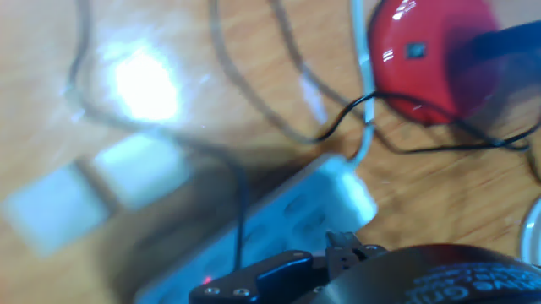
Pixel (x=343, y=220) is 2.9 cm above the table.
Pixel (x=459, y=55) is 2.3 cm above the table.
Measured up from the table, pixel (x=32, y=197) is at 5.1 cm.
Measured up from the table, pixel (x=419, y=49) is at 2.3 cm.
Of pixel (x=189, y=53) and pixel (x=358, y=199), pixel (x=189, y=53) is lower.
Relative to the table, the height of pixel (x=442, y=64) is 2.3 cm.
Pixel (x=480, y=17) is 2.3 cm above the table.
